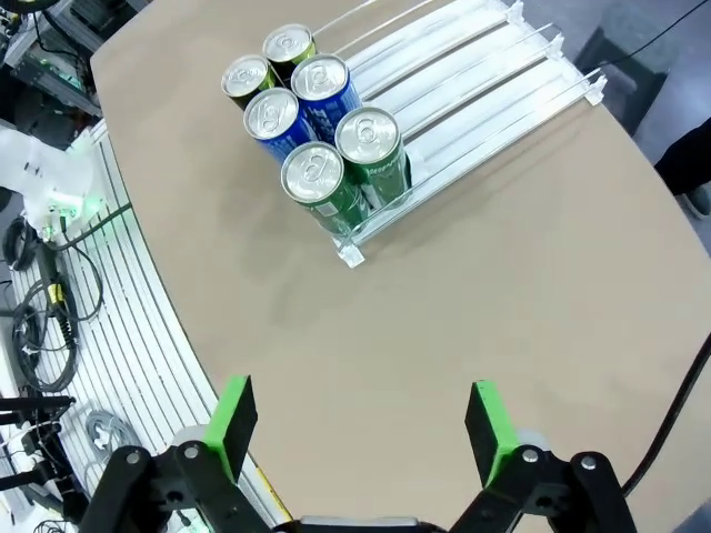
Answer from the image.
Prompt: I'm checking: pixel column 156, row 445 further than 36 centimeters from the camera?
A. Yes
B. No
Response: A

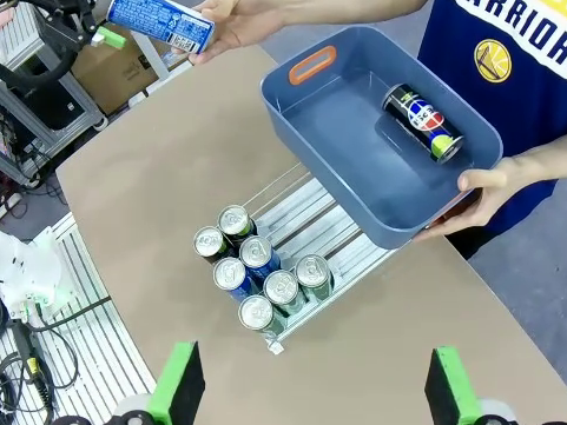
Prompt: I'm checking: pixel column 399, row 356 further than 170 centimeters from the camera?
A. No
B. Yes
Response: A

